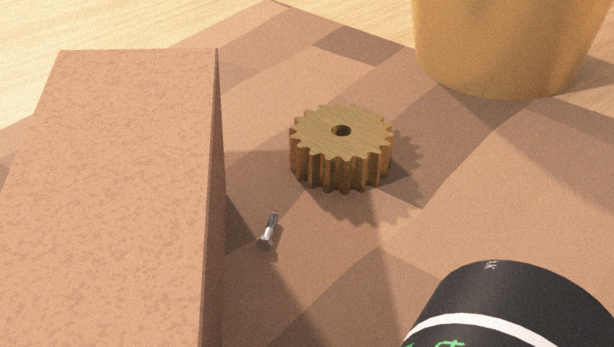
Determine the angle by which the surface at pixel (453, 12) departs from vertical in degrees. 9 deg.
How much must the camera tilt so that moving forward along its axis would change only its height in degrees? 53 deg.
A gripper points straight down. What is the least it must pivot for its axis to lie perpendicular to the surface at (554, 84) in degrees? 79 deg.
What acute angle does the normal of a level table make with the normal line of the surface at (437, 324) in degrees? 42 deg.
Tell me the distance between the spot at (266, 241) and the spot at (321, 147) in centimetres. 5.8 cm.
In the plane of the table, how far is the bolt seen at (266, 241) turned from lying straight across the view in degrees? 79 deg.
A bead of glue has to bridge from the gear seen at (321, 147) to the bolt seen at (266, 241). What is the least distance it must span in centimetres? 2.9 cm.
